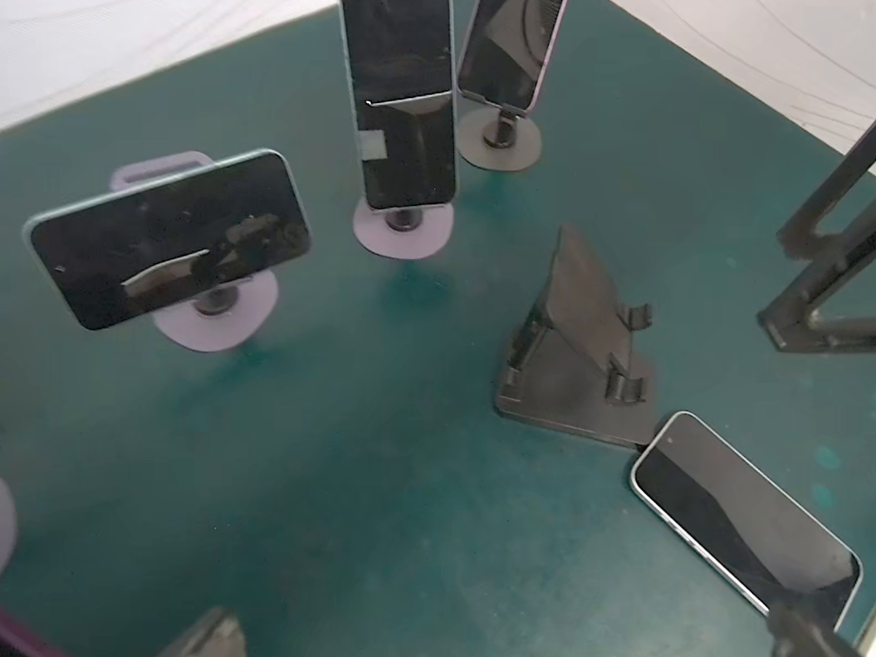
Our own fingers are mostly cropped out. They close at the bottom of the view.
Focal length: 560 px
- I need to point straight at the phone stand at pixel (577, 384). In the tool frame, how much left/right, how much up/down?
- right 5.8 cm and down 13.4 cm
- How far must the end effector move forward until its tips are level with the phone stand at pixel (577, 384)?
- 28.8 cm
